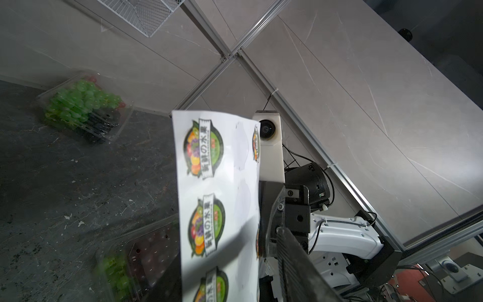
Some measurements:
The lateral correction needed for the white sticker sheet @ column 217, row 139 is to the left.
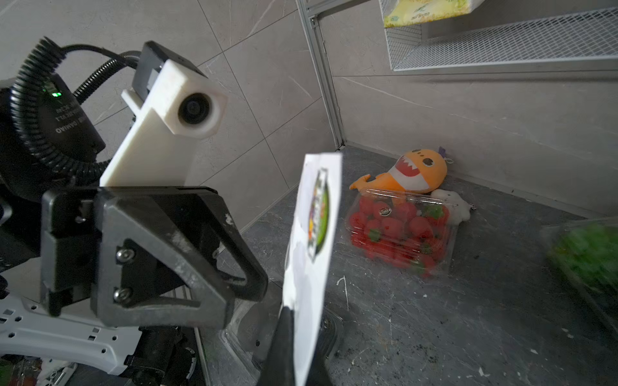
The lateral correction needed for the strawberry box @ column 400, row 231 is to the right.
